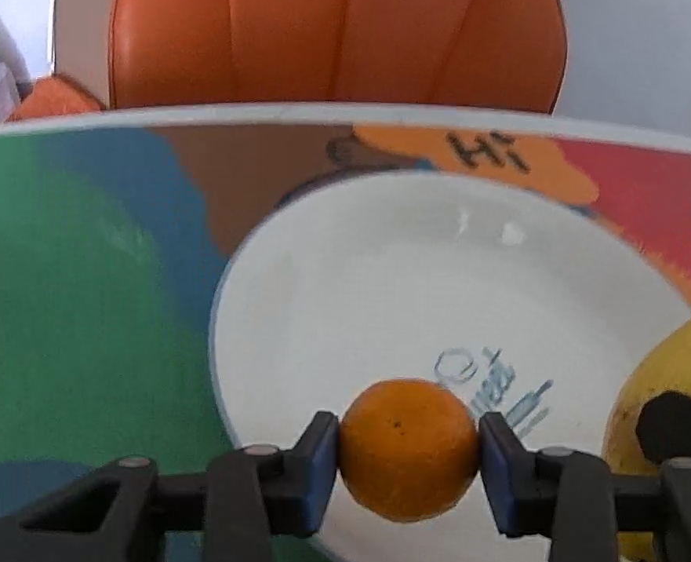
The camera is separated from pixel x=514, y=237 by 26.1 cm.
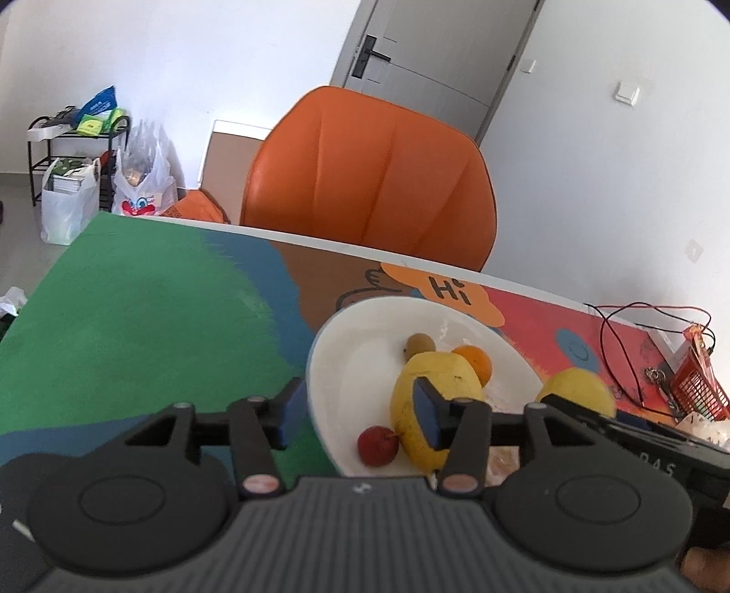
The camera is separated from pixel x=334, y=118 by 53.4 cm.
